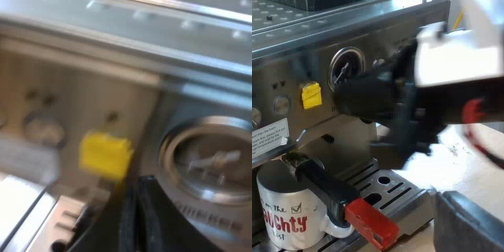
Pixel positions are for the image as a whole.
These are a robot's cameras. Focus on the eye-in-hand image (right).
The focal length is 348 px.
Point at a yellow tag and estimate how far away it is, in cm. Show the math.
Location: (311, 94)
Opposite edges: (310, 83), (313, 107)
Apparent size = √((313 − 310)² + (107 − 83)²) = 24 px
Actual size ≈ 2.2 cm
Depth = focal length × actual size / apparent size = 348 × 2.2 / 24 = 31.9 cm
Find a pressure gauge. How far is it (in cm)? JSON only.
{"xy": [347, 65], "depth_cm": 32.2}
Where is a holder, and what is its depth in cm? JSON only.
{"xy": [295, 160], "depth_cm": 35.1}
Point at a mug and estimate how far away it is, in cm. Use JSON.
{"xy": [286, 212], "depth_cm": 39.8}
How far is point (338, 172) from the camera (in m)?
0.559
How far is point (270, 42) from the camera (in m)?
0.269
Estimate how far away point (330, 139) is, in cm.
41.6
